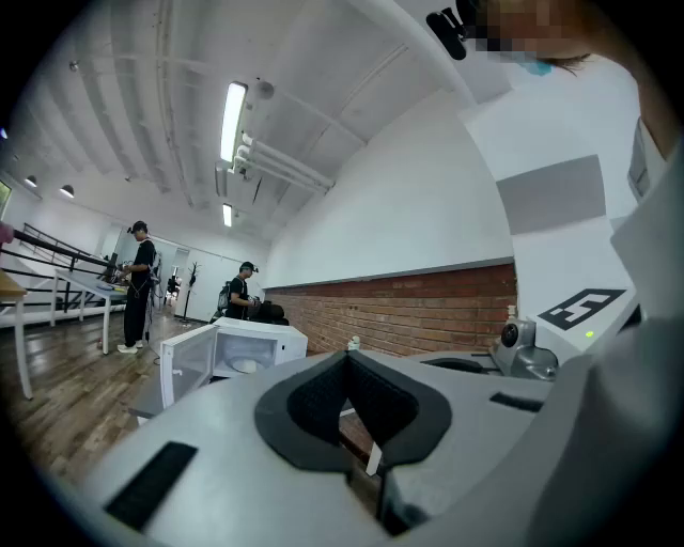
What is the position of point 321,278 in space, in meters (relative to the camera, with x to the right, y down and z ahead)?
(-0.239, 0.074, 1.733)

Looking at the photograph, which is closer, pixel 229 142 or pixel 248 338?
pixel 248 338

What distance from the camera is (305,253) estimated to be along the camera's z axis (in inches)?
91.60

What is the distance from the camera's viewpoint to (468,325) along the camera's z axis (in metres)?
0.661

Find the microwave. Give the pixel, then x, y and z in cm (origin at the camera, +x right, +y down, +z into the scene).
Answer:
(239, 346), at (-63.7, 46.5, 84.5)

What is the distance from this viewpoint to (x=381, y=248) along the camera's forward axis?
44.08 inches

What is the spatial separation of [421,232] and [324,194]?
186.6 cm

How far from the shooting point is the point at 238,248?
456.8cm

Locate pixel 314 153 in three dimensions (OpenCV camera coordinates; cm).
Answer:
(-40.7, -169.1, 198.9)

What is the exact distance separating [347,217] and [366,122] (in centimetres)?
119.0

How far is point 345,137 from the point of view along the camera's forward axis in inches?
66.49

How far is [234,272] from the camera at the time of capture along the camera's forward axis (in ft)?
14.513

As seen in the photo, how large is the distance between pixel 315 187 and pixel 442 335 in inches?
91.49

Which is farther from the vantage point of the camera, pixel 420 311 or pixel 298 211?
pixel 298 211

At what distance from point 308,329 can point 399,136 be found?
2.387 meters

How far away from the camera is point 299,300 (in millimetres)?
2416

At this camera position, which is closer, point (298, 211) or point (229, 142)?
point (229, 142)

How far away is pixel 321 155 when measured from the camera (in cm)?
200.6
